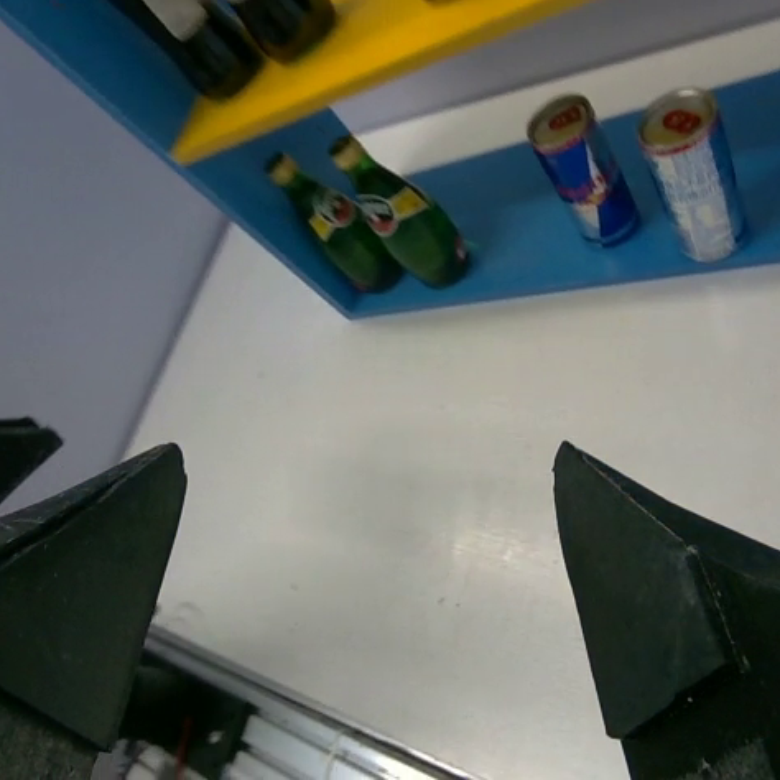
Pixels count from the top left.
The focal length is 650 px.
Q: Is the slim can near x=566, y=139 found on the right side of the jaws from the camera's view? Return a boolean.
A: True
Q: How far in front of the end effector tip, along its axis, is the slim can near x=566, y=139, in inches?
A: 14.5
